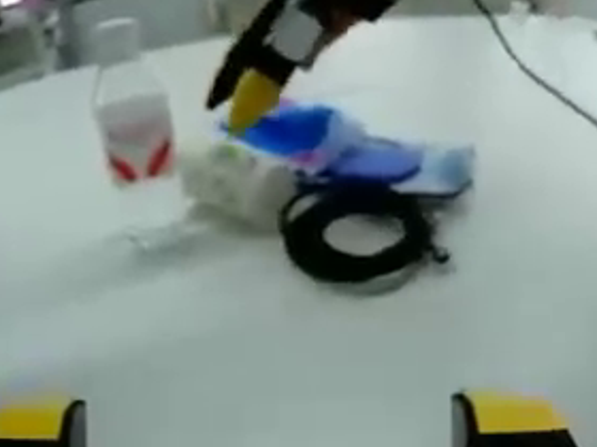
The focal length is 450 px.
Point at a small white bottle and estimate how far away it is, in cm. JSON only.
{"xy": [133, 116], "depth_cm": 29.6}
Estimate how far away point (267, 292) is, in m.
0.304
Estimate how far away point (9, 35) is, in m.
2.033
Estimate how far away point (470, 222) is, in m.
0.347
